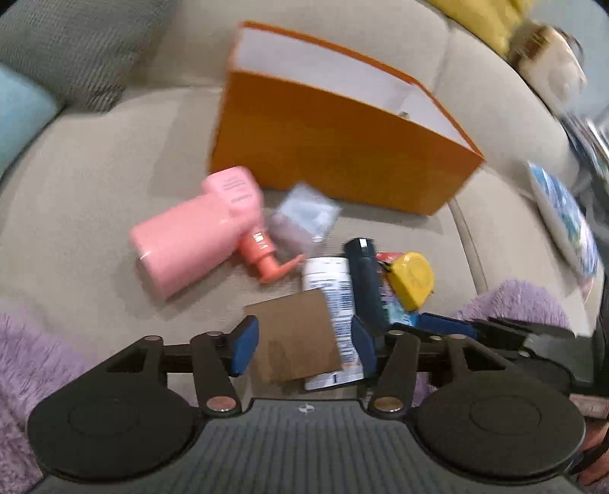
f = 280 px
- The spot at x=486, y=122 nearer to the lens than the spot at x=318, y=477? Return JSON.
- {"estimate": false}
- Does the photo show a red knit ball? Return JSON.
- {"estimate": false}
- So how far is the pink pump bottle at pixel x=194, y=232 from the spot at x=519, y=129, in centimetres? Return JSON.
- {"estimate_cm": 80.0}
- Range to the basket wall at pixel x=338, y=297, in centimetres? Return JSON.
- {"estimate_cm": null}
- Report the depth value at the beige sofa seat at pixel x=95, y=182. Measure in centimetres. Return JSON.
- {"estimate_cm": 21.8}
